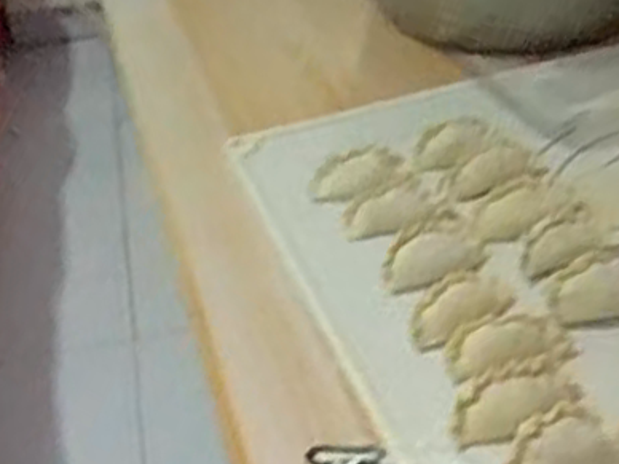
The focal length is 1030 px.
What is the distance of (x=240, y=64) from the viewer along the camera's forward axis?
0.80m

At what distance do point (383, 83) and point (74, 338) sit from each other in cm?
85.6

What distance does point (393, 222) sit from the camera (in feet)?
1.83

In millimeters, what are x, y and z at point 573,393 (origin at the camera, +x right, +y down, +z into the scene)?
(116, 71, 449)

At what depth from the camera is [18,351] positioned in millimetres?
1680

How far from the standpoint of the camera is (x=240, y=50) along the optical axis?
79.4cm

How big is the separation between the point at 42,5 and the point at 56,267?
23.90 inches

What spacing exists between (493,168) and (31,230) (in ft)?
3.95

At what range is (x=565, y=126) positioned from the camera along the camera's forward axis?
643 mm

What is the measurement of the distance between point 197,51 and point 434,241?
34.5 centimetres

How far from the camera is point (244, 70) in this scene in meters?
0.80

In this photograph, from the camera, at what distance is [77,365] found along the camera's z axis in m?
1.45

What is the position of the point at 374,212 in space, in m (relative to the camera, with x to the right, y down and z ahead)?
(0.035, -0.010, 0.554)

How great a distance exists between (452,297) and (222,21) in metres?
0.40

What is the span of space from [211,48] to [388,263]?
0.34 m

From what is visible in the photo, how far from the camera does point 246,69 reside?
31.32 inches

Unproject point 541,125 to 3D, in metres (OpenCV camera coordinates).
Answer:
(0.150, -0.069, 0.672)

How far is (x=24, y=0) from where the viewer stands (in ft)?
6.62
